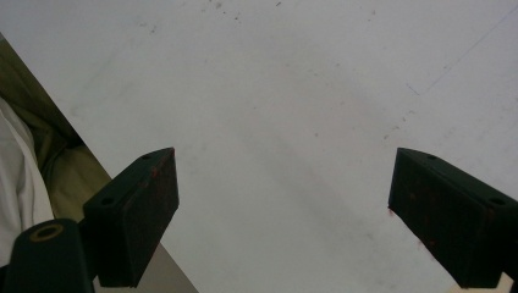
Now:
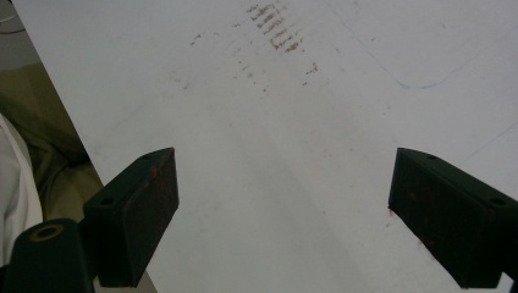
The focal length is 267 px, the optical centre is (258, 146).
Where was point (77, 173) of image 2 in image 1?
[75, 154]
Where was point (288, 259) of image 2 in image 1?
[287, 185]
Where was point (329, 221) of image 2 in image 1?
[323, 140]
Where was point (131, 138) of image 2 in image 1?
[109, 95]
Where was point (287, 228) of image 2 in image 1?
[281, 155]
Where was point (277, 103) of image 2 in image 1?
[252, 29]
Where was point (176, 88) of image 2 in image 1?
[145, 35]
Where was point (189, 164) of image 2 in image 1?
[172, 109]
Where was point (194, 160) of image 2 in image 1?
[177, 105]
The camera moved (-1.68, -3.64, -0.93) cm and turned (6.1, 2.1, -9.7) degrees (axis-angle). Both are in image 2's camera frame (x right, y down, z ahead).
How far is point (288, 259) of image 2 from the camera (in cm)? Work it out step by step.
In image 1: (287, 185)
Lens distortion: small
Without the rotation = (287, 185) rotated by (-6.1, -2.1, 9.7) degrees = (268, 218)
Shift in y = 218 - 259 = -41 px
Pixels from centre = 218 - 146 = 72 px
Depth = (focal length × move down - pixels from centre × move ahead) / shift = (267 × (-3.64) - 72 × (-0.93)) / (-41) = (-971.88 - (-66.96)) / (-41) = -904.92 / (-41) = 22.1 cm
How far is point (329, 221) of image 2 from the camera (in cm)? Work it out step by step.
In image 1: (323, 140)
Lens distortion: small
Without the rotation = (323, 140) rotated by (-6.1, -2.1, 9.7) degrees = (311, 178)
Shift in y = 178 - 221 = -43 px
Pixels from centre = 178 - 146 = 32 px
Depth = (focal length × move down - pixels from centre × move ahead) / shift = (267 × (-3.64) - 32 × (-0.93)) / (-43) = (-971.88 - (-29.76)) / (-43) = -942.12 / (-43) = 21.9 cm
